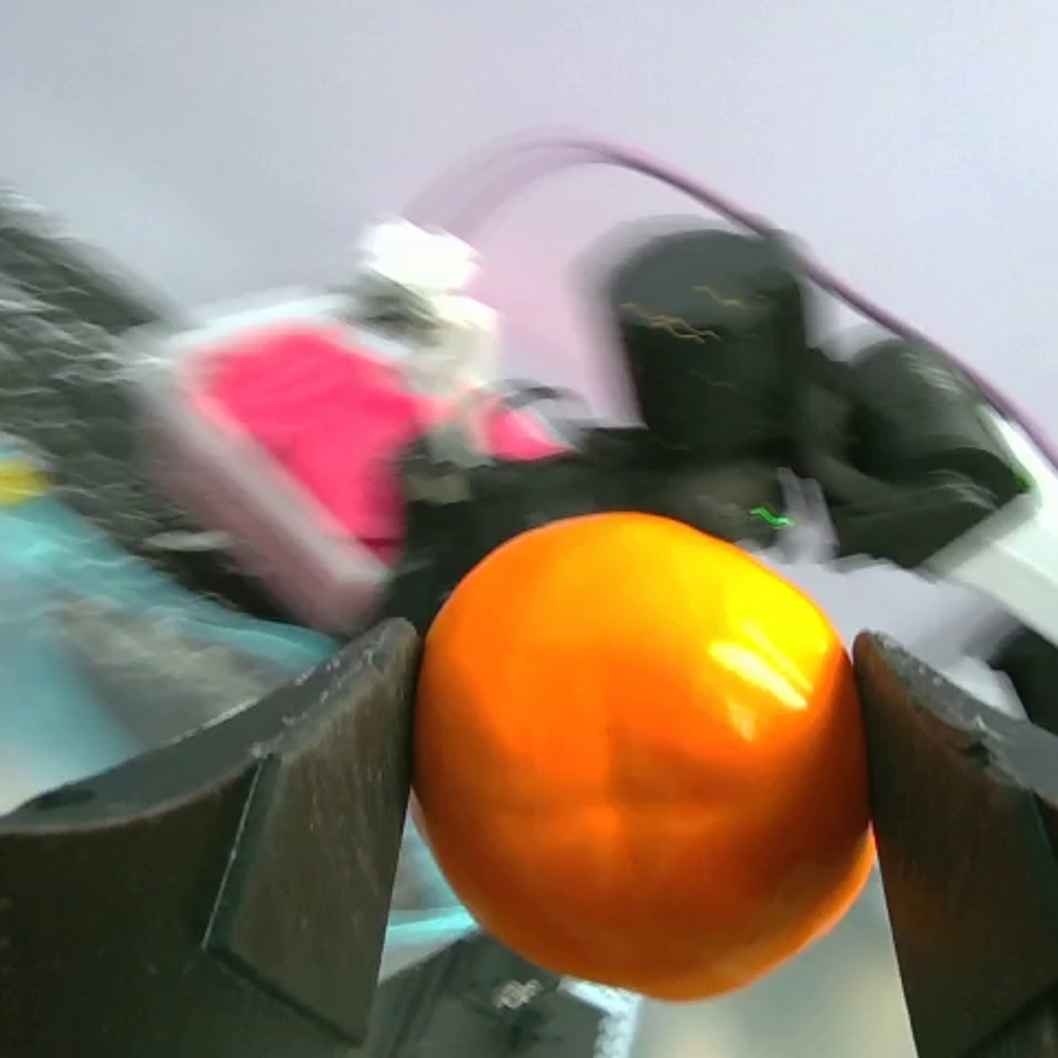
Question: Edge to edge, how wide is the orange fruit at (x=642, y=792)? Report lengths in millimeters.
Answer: About 71 mm.

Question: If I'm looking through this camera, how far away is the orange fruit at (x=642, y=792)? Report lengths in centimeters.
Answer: Its depth is about 12.4 cm.

